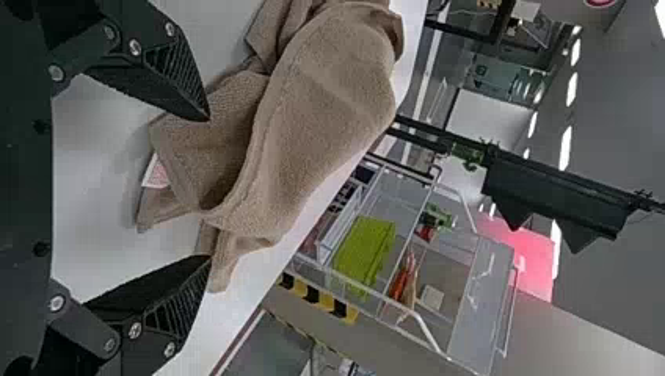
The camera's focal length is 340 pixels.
[request] Give the range difference of the point at (524,326) relative to the point at (71,245). Reply in plain English.
[reply] Roughly 1.81 meters.
[request] Give the range difference of the point at (378,202) relative to the point at (545,193). Reply in plain English.
[reply] Roughly 0.38 meters.
[request] Give the range difference of the point at (422,102) relative to the point at (264,274). Reply in plain English.
[reply] Roughly 5.73 meters.
[request] Tell me the distance from the viewpoint to the point at (592,33). Reply in plain English.
[reply] 7.76 meters, roughly.
[request] For the log: distance between the point at (71,245) and the point at (264,274)? Reply in plain English.
[reply] Around 0.29 meters, point to point.
